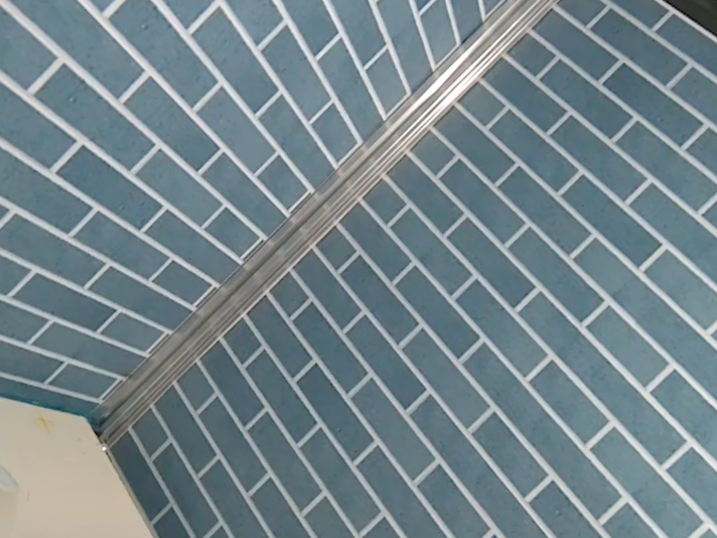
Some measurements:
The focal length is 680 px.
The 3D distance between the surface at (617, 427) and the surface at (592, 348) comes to 8 cm.
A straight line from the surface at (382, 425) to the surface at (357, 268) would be 18 cm long.
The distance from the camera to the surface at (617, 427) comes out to 66 cm.
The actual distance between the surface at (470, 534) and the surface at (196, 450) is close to 34 cm.
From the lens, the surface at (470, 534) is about 68 cm away.
